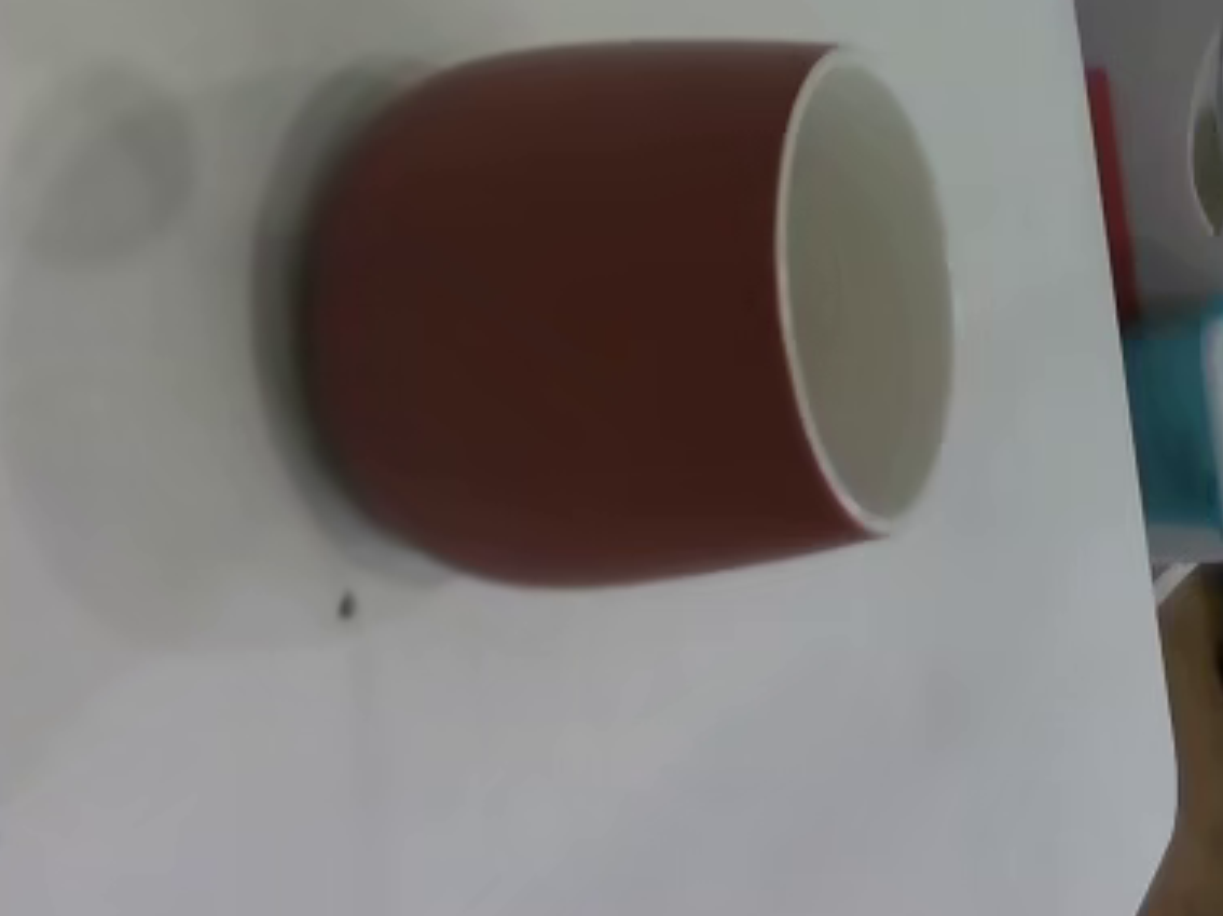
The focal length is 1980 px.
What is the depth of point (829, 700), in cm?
51.0
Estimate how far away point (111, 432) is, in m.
0.287
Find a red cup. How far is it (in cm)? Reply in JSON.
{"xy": [629, 315], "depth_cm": 29.9}
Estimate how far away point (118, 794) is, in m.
0.281
